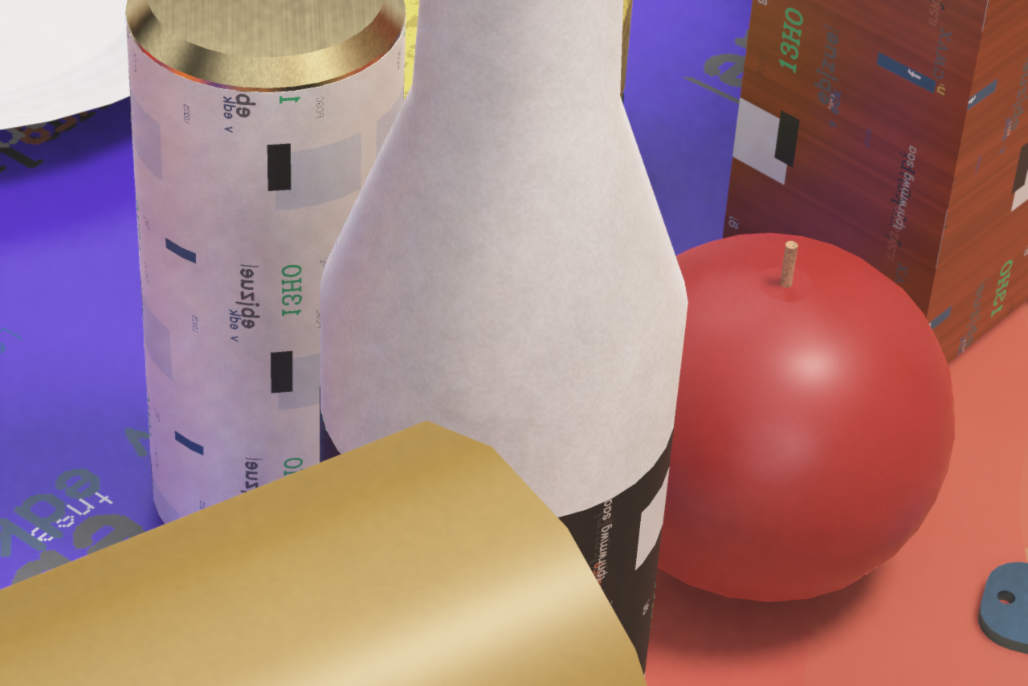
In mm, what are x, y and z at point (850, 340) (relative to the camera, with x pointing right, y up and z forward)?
(68, 1, 532)

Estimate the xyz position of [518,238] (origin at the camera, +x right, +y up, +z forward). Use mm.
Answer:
(1, 16, 399)

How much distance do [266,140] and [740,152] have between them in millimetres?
168

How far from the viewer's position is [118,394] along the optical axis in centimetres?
61.2

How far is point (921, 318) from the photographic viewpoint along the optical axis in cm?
55.3

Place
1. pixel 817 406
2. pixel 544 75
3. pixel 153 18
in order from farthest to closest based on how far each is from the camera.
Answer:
pixel 817 406 → pixel 153 18 → pixel 544 75

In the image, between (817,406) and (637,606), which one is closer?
(637,606)

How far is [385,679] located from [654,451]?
0.23 meters

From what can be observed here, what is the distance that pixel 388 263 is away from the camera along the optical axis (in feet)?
1.34

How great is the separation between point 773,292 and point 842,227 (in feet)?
0.27

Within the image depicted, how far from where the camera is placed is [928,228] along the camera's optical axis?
596 millimetres

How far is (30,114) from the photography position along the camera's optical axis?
0.66 meters

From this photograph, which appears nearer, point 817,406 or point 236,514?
point 236,514

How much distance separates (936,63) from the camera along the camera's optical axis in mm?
571

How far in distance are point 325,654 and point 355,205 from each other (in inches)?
8.66

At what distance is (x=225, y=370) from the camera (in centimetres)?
52.9

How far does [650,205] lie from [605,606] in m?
0.20

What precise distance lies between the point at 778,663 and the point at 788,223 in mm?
117

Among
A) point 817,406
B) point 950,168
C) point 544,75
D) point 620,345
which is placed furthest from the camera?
point 950,168

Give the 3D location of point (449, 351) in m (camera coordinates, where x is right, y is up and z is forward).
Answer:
(-0.010, -0.001, 0.406)

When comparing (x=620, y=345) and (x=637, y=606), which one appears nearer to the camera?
(x=620, y=345)

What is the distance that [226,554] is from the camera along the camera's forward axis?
8.48 inches

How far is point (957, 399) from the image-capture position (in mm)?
626
